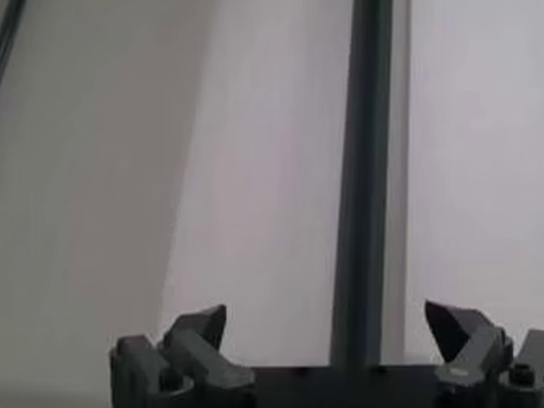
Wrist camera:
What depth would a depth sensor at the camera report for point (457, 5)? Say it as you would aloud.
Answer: Four feet.
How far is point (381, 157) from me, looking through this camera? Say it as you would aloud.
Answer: Four feet.
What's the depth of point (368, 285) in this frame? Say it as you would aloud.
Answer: Four feet.
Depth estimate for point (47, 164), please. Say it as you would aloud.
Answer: Five feet.
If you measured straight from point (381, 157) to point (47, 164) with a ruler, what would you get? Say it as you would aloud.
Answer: Three feet.
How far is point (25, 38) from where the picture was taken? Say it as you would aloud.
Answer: Six feet.
